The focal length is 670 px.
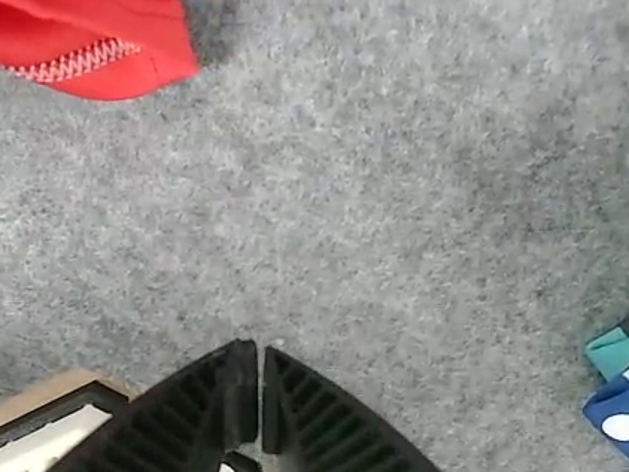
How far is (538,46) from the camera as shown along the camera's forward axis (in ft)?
0.65

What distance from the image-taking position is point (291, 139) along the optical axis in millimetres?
202

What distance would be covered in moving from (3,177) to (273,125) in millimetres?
83

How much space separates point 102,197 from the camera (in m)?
0.20

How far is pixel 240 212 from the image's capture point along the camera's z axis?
0.21 meters

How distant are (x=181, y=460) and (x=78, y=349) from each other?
0.14 metres

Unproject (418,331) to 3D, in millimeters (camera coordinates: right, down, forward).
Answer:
(35, 32, 225)

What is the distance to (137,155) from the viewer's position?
201mm

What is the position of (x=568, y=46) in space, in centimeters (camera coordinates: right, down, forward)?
(7.3, -5.5, 19.7)

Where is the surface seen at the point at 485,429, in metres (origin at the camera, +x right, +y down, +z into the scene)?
(0.061, 0.069, 0.240)

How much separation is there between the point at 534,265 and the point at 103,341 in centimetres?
14.4

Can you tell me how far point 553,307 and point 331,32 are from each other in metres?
0.12

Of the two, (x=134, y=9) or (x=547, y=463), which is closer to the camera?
(x=134, y=9)

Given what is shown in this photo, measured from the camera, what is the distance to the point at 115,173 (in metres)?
0.20

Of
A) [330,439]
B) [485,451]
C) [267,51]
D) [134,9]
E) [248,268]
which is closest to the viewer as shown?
[330,439]

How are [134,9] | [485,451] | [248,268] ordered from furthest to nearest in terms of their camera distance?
1. [485,451]
2. [248,268]
3. [134,9]

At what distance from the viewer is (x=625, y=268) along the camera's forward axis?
22.1 centimetres

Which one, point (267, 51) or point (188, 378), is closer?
point (188, 378)

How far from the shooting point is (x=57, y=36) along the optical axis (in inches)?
6.64

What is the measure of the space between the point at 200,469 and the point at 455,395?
0.15 meters

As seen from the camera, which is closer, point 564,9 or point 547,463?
point 564,9

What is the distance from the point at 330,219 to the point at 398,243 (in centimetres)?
2.3

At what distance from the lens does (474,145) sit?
20.5 centimetres
